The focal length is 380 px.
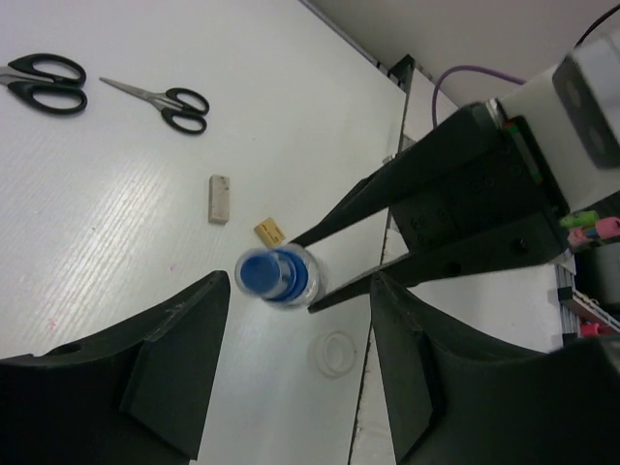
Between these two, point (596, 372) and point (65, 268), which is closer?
point (596, 372)

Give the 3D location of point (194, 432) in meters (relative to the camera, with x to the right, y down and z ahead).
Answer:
(-0.034, 0.056, 0.108)

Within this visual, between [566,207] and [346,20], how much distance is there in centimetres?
68.0

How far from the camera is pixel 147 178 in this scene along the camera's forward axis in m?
0.39

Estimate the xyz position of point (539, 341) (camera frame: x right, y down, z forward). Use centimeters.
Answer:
(44.5, 20.5, 73.7)

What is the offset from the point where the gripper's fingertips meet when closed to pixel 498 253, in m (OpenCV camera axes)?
(0.089, -0.009, 0.018)

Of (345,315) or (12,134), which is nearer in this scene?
(12,134)

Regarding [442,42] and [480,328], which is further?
[442,42]

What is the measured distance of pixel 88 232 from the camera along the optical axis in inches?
13.53

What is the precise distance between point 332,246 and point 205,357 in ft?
1.29

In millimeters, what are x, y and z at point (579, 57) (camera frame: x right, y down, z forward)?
(88, -59, 123)

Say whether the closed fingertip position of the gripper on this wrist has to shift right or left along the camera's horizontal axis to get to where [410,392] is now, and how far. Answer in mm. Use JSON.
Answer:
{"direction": "right", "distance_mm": 29}

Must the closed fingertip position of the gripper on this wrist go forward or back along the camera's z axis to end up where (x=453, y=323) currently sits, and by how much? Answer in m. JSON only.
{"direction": "back", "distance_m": 0.058}

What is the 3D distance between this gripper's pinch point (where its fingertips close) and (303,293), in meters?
0.02

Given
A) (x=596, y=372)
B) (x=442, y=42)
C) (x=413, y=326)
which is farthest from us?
(x=442, y=42)

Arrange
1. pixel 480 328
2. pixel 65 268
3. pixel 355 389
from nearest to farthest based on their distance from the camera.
1. pixel 65 268
2. pixel 355 389
3. pixel 480 328

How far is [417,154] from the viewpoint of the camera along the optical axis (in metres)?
0.18

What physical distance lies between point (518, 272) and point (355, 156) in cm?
44.7

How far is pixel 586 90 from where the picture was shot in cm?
12.8

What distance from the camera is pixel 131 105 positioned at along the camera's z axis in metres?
0.40

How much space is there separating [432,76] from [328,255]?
0.54 metres

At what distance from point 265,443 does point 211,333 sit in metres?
0.30

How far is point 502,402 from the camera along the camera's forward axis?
0.05 m

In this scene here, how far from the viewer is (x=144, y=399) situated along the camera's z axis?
0.08m

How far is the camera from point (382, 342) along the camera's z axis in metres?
0.12

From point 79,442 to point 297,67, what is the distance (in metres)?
0.59

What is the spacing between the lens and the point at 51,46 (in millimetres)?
374
